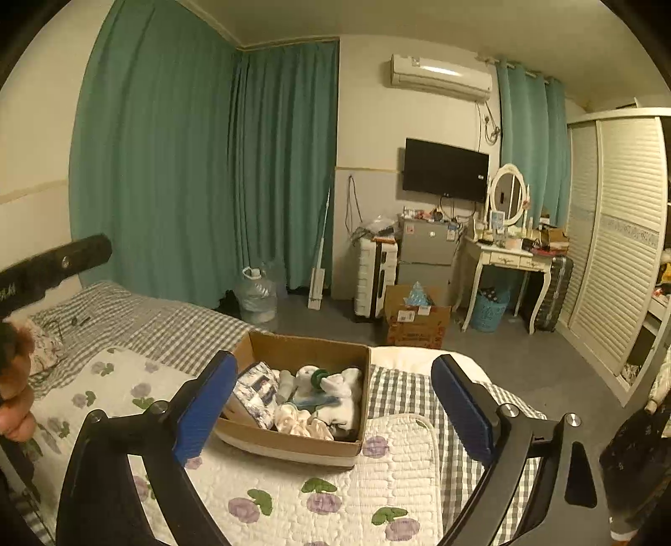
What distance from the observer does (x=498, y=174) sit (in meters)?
1.731

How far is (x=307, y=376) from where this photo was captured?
0.383 m

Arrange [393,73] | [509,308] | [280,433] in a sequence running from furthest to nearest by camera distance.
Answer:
[509,308] > [393,73] > [280,433]

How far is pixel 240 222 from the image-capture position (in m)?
2.211

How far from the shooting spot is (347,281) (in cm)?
229.8

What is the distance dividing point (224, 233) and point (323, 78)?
5.385 feet

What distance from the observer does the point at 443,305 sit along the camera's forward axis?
188.5 centimetres

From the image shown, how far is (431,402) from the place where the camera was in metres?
0.415

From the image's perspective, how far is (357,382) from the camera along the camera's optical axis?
15.41 inches

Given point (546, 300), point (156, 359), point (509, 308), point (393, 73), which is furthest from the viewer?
point (509, 308)

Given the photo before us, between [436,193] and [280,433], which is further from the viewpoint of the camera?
[436,193]

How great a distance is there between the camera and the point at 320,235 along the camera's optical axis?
2219 mm

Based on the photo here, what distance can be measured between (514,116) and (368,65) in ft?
4.512

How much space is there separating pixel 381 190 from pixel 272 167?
3.153 feet

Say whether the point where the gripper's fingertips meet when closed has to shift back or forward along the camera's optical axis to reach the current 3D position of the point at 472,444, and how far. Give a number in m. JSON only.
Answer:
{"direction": "back", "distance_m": 0.063}

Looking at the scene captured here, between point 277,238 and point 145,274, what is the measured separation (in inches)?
50.23

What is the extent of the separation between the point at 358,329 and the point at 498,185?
67.32 inches

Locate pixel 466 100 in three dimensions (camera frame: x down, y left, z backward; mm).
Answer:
(-1570, -1139, -1622)

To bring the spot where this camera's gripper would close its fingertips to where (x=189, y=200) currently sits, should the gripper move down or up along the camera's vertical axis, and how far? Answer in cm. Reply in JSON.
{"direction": "up", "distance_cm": 59.7}

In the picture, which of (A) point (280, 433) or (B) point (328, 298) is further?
(B) point (328, 298)

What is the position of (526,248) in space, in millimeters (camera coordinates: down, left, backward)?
(-267, -1541, -1659)

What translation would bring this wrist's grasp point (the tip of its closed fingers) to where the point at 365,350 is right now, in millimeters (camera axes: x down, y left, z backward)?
(80, -50, -295)

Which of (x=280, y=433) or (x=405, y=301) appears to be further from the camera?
(x=405, y=301)

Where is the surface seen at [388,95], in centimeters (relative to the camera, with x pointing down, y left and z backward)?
(-155.5, -45.0, -171.9)

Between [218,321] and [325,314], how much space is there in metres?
1.517

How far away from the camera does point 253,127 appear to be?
6.338 feet

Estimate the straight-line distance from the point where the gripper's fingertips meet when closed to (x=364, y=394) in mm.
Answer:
262
